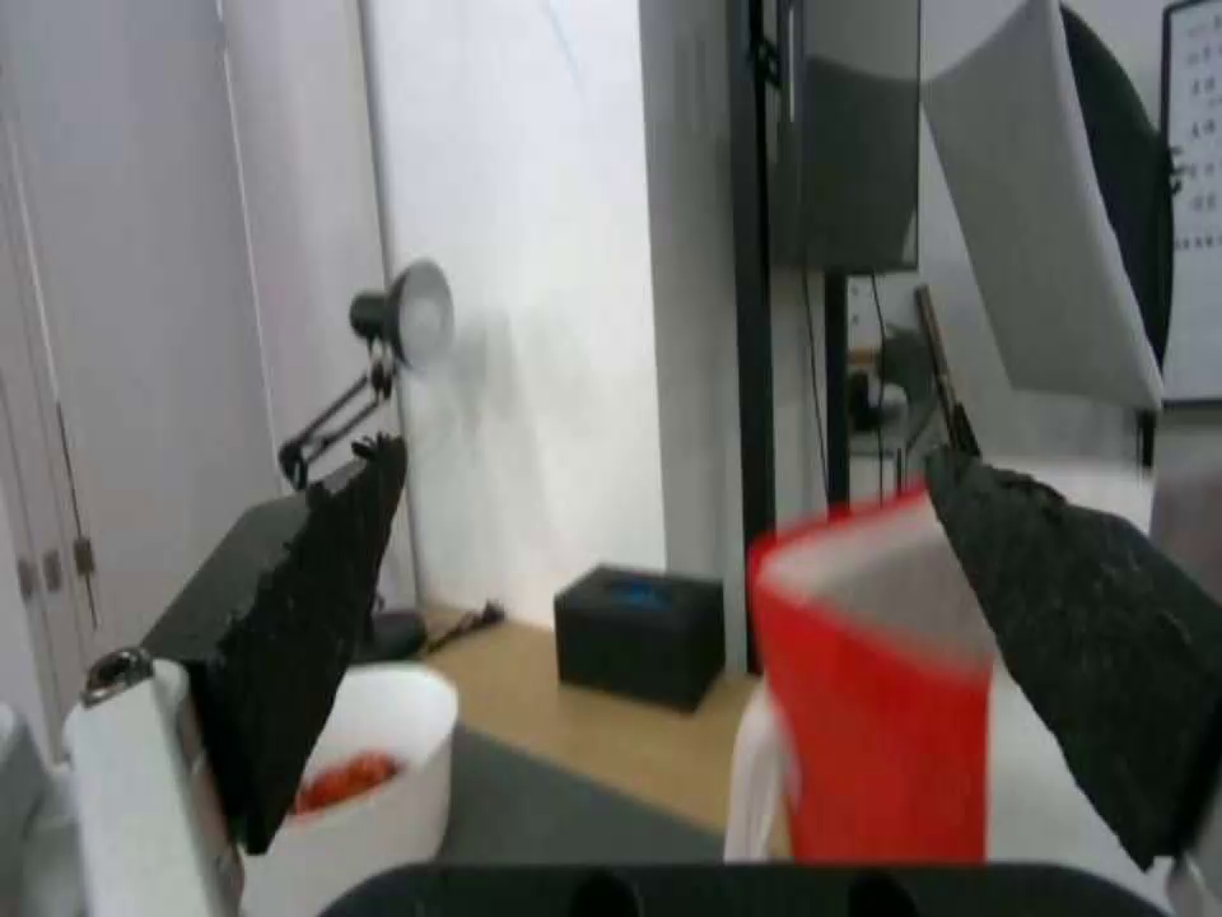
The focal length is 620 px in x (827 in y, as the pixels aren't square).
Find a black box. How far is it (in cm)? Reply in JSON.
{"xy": [642, 634], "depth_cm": 78.8}
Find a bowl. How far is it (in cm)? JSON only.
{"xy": [396, 711], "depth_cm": 70.2}
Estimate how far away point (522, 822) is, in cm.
64.0
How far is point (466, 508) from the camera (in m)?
1.109
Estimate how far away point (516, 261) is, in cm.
96.6
